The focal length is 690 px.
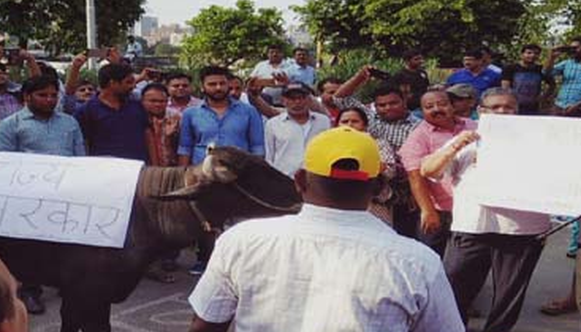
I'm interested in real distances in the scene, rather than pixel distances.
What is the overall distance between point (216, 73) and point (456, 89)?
224cm

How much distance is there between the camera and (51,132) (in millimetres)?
5380

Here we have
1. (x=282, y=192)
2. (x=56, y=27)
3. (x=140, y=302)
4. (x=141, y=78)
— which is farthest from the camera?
(x=56, y=27)

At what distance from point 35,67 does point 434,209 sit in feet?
14.0

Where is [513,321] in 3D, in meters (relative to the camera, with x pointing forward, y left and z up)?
(5.12, -1.62, -1.14)

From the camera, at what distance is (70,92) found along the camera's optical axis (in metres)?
7.70

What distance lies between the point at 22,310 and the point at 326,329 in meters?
1.00

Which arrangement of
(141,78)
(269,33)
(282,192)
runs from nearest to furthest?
(282,192) < (141,78) < (269,33)

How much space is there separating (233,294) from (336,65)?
68.8 ft

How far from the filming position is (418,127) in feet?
17.8

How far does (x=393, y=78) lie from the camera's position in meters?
6.84

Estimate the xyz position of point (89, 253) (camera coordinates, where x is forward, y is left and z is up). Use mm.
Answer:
(4194, 1260, -551)

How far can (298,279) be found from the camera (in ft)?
6.76

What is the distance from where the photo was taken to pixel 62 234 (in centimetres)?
407

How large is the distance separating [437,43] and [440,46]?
234mm

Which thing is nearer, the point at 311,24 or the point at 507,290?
the point at 507,290

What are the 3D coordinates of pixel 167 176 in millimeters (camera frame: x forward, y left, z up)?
(4382, 800, -67)

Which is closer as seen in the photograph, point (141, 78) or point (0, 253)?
point (0, 253)

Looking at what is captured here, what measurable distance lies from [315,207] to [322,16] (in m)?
31.9

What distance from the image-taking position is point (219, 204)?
4.15 m

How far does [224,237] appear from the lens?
2.19m

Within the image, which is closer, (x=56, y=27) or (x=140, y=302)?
(x=140, y=302)

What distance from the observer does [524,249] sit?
4.96 m
